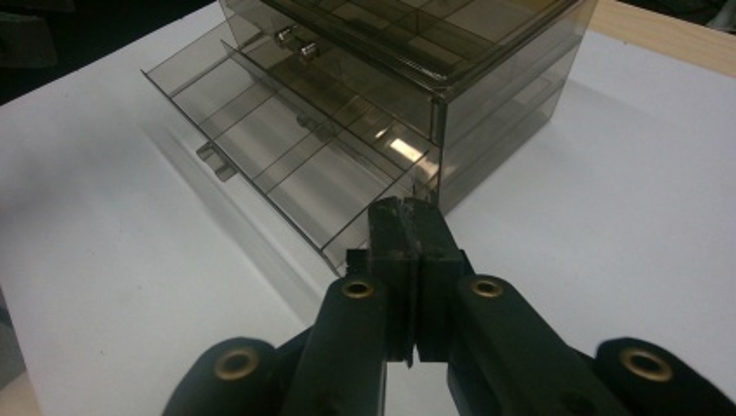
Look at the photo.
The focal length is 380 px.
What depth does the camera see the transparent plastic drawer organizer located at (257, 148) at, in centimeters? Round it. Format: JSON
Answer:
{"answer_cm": 30}
